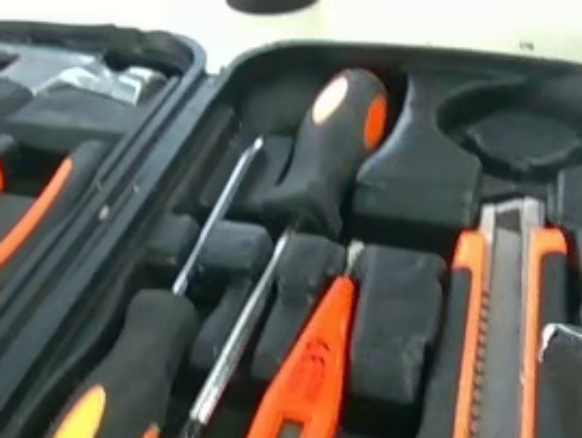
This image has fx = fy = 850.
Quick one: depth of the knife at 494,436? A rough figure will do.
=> 186 millimeters
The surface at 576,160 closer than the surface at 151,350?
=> No
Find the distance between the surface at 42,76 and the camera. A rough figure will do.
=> 335 millimeters
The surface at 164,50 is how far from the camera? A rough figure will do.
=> 338 millimeters
